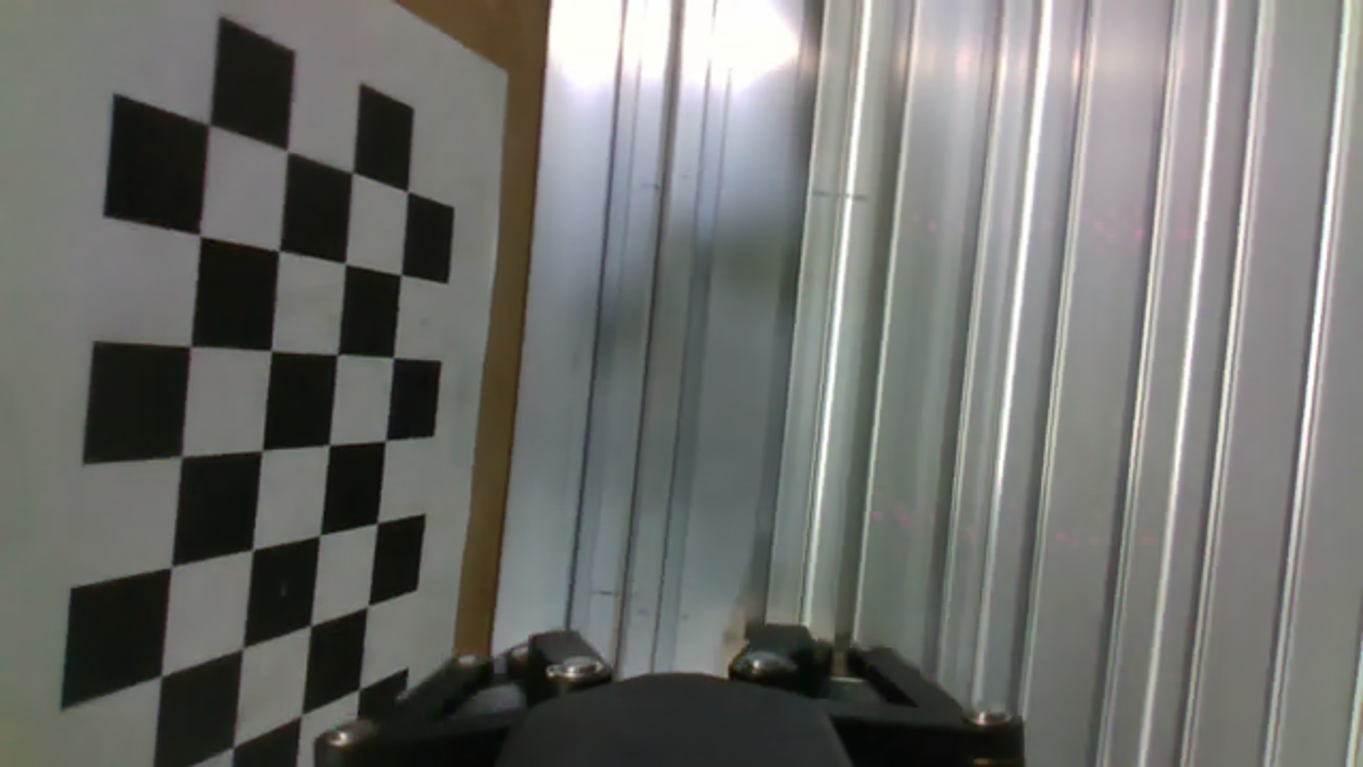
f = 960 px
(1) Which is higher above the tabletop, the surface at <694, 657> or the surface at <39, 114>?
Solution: surface at <39, 114>
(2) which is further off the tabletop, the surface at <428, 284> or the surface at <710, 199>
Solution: surface at <428, 284>
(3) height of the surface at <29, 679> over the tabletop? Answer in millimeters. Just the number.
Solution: 203
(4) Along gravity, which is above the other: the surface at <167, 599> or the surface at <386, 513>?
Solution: surface at <167, 599>
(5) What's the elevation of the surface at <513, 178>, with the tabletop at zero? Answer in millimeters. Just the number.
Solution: 18
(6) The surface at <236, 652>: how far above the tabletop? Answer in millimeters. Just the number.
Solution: 141
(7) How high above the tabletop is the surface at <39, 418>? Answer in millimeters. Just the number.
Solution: 204
